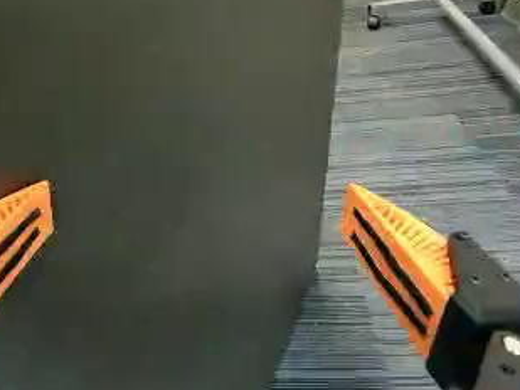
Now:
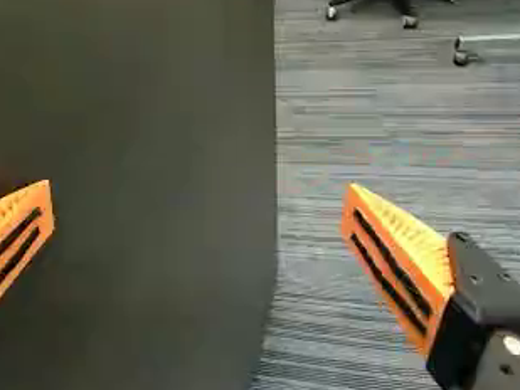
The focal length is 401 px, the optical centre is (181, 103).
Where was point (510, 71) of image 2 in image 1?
[415, 30]
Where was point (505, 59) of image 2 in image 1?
[411, 20]
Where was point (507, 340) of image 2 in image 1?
on the gripper
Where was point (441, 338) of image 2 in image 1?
on the gripper
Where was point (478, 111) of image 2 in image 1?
[389, 69]
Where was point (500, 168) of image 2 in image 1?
[407, 117]
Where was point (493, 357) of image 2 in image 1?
on the gripper
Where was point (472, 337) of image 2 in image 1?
on the gripper
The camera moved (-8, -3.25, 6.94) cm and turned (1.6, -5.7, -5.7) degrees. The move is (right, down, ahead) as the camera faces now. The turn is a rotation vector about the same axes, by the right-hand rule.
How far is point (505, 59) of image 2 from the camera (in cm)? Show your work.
Same point in image 1: (411, 20)
Lens distortion: small
With the camera's turn undone = (411, 20) rotated by (-1.6, 5.7, 5.7) degrees = (473, 53)
Shift in x = 473 - 505 = -32 px
Pixels from centre = 473 - 181 = 292 px
Depth = (focal length * move right - pixels from centre * move ahead) / shift = (401 * (-8) - 292 * 6.94) / (-32) = (-3208 - 2026.48) / (-32) = -5234.48 / (-32) = 163.6 cm
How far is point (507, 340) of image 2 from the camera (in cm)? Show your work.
Same point in image 1: it moves with the camera, so can't triangulate
Estimated depth ≈ 10.2 cm
